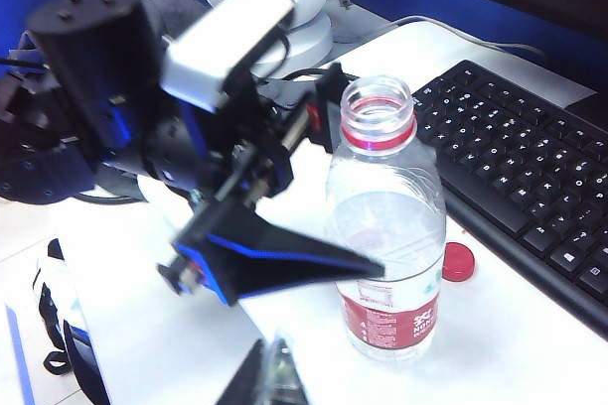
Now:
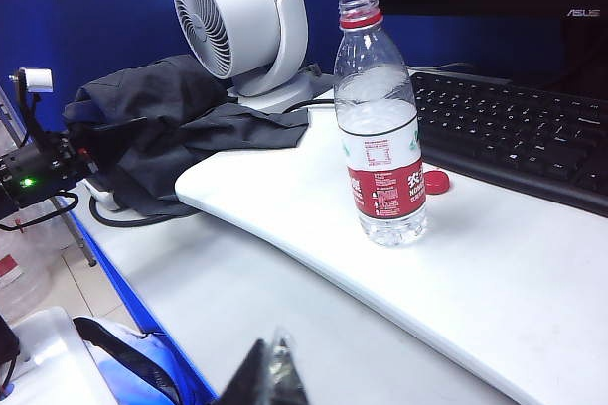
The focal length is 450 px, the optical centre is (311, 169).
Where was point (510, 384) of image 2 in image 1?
out of view
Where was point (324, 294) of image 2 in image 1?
hidden
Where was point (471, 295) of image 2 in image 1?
out of view
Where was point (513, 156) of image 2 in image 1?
[569, 257]
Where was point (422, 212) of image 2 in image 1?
[427, 338]
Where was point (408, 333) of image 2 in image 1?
out of view
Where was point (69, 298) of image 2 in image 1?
hidden
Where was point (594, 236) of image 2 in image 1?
out of view
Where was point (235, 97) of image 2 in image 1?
hidden
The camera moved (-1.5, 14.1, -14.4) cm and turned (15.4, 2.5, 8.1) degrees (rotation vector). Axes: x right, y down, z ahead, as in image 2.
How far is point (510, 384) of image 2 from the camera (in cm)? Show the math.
In image 1: out of view, so can't triangulate
Depth by eye ≈ 30.0 cm
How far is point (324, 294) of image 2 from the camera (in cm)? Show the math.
In image 1: hidden, so can't triangulate
Depth by eye ≈ 45.2 cm
